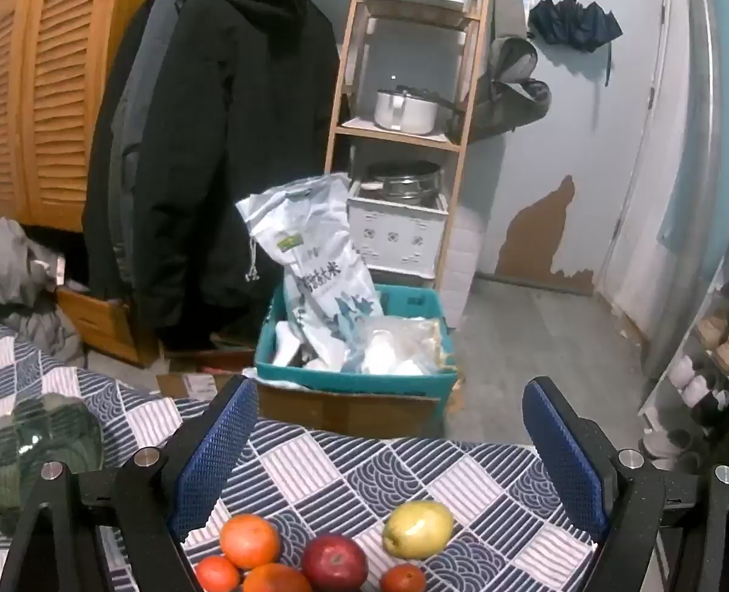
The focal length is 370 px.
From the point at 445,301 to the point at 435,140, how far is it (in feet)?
2.21

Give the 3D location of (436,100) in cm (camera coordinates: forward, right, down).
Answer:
(76.7, 16.0, -44.9)

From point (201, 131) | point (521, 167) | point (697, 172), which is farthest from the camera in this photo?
point (521, 167)

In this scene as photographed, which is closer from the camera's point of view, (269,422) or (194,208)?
(269,422)

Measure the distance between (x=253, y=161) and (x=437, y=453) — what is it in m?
0.58

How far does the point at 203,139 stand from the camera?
1.909 feet

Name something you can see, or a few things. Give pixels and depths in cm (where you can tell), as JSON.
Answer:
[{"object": "bowl", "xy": [39, 454]}, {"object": "pear", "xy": [417, 529], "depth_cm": 32.9}]

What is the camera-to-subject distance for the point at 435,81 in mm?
923

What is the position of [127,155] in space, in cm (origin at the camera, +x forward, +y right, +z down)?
(57.2, -45.7, -25.9)

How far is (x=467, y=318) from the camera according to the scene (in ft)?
4.76

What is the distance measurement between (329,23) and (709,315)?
4.534 ft

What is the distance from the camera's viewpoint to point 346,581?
0.925 feet

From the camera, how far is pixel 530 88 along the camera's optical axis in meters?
0.69

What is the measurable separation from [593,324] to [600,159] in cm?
77.3

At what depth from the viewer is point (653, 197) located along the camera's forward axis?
4.230 feet

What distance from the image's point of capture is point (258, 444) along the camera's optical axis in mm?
441

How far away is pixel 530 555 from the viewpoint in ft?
1.09

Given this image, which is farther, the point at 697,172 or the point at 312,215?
the point at 697,172
